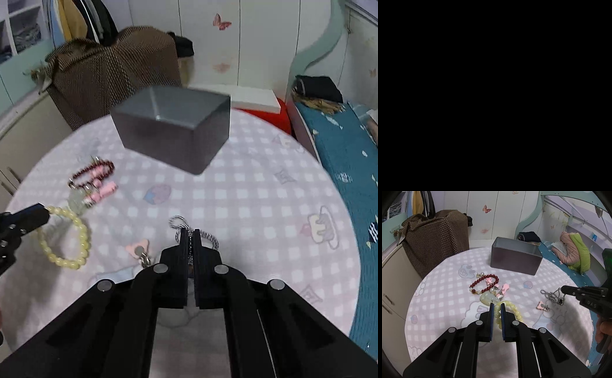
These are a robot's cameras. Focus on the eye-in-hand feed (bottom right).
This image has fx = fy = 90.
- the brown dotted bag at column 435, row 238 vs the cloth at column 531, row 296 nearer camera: the cloth
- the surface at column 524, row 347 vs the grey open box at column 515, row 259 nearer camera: the surface at column 524, row 347
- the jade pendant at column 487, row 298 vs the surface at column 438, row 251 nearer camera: the jade pendant at column 487, row 298
